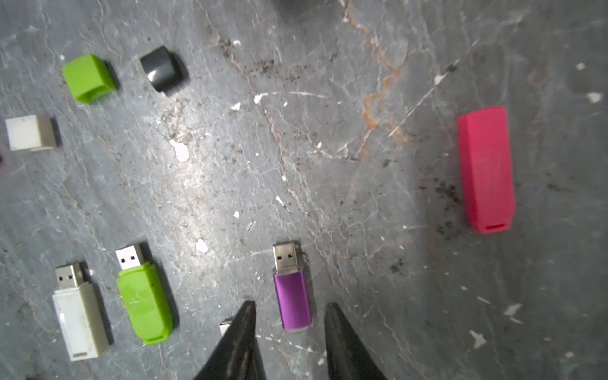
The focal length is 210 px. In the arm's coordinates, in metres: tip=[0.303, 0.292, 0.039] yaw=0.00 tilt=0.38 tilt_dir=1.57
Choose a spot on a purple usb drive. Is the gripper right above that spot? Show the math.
Purple usb drive: pixel (290, 284)
Going straight down, the gripper lands at: (295, 284)
Error right in the image ≈ -0.003 m
Error up in the image ≈ 0.000 m
Image right, in the arm's axes = (cos(yaw), sin(yaw)) = (cos(0.00), sin(0.00)) = (1.000, 0.000)
Image up, in the arm's axes = (-sin(yaw), cos(yaw)) = (0.000, 1.000)
Move = error right × image right + error up × image up = -0.003 × (1.000, 0.000) + 0.000 × (0.000, 1.000) = (-0.003, 0.000) m
New position = tip + move = (0.303, 0.292) + (-0.003, 0.000) = (0.300, 0.292) m
Distance to move = √((-0.003)² + 0.000²) = 0.003 m
Lined up (within 0.02 m)? 0.003 < 0.02, so yes
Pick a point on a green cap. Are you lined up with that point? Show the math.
Green cap: pixel (89, 81)
Going straight down, the gripper lands at: (295, 284)
Error right in the image ≈ -0.106 m
Error up in the image ≈ 0.101 m
Image right, in the arm's axes = (cos(yaw), sin(yaw)) = (cos(0.00), sin(0.00)) = (1.000, 0.000)
Image up, in the arm's axes = (-sin(yaw), cos(yaw)) = (0.000, 1.000)
Move = error right × image right + error up × image up = -0.106 × (1.000, 0.000) + 0.101 × (0.000, 1.000) = (-0.106, 0.101) m
New position = tip + move = (0.303, 0.292) + (-0.106, 0.101) = (0.197, 0.393) m
Distance to move = √((-0.106)² + 0.101²) = 0.146 m
Lined up (within 0.02 m)? 0.146 ≥ 0.02, so no
